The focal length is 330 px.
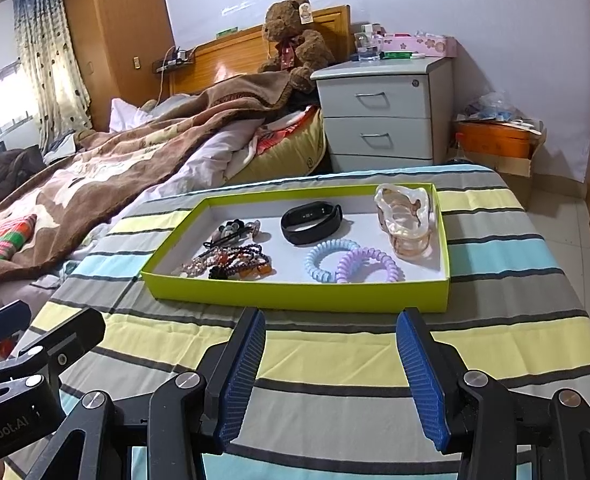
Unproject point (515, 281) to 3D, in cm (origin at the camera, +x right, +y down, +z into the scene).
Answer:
(18.0, 3.5, 22.7)

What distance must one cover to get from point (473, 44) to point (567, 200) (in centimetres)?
77.2

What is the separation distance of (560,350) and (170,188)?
775 mm

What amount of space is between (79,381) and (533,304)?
39.3cm

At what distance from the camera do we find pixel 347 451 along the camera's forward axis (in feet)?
0.529

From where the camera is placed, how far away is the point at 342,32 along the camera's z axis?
1235mm

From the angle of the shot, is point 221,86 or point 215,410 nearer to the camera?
point 215,410

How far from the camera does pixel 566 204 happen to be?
1027 mm

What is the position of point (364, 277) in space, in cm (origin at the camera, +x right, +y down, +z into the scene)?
(5.8, 3.2, 27.5)

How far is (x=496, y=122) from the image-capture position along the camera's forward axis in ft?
3.363

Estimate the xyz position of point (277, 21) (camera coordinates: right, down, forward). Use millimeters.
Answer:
(-92, -871, 1123)

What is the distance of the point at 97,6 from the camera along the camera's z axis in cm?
149.7

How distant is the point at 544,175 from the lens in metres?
1.115

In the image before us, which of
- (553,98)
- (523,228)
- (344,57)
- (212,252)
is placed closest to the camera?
(523,228)

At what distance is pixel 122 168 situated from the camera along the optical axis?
1052 millimetres

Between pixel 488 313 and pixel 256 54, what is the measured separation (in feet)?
5.853

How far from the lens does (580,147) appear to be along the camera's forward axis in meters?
0.951

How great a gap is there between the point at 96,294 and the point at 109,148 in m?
1.423

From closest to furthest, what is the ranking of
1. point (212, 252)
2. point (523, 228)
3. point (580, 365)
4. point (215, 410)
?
point (215, 410), point (580, 365), point (523, 228), point (212, 252)

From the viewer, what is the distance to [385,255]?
0.276 metres

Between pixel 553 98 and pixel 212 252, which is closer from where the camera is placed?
pixel 212 252

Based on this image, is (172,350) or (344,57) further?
(344,57)

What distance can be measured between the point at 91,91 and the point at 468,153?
2662 mm
